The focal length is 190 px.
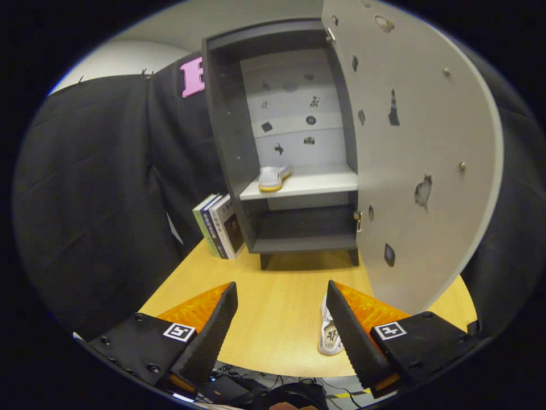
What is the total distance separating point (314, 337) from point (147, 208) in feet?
3.277

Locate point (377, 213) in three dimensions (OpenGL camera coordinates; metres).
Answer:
(0.221, -0.020, -0.352)

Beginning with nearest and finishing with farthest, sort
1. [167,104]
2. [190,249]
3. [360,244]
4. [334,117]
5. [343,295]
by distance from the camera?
[343,295] → [360,244] → [334,117] → [167,104] → [190,249]

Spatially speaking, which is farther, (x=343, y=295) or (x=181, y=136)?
(x=181, y=136)

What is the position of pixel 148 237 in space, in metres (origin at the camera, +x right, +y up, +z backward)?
(-0.683, -0.190, -0.842)

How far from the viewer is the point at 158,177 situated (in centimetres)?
92.3

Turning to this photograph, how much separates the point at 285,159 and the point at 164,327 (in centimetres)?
72.5

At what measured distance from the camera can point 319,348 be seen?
291 mm

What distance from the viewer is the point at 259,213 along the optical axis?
0.690m

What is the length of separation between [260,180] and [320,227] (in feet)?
0.939

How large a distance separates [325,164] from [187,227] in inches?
33.78

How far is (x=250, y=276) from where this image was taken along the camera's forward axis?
2.028 ft

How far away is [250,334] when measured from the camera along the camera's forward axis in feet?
1.260

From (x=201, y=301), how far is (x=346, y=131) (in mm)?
682

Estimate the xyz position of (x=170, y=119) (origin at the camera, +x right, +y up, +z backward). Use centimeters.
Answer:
(-57.1, 53.8, -81.1)

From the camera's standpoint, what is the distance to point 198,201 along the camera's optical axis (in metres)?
0.964

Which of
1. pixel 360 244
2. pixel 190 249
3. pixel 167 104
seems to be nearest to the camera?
pixel 360 244

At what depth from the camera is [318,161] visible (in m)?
0.700

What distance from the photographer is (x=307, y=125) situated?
25.29 inches

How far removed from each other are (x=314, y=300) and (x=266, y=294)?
15.3 cm

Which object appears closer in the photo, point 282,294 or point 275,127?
point 282,294

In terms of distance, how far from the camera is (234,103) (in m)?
0.512

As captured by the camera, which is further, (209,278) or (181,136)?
(181,136)
